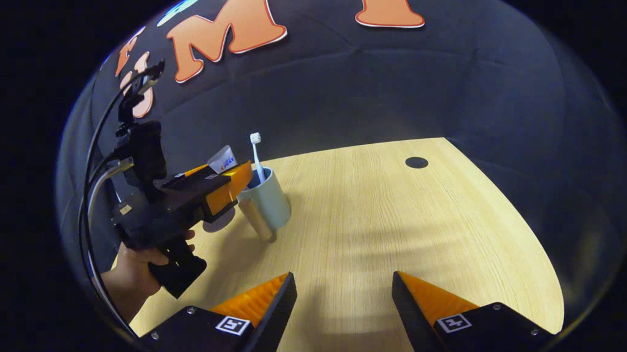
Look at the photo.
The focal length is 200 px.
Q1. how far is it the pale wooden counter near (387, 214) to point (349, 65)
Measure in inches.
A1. 14.8in

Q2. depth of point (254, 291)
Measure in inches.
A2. 4.3in

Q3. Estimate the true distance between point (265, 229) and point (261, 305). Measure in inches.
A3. 7.8in

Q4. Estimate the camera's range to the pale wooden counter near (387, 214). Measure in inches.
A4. 11.4in

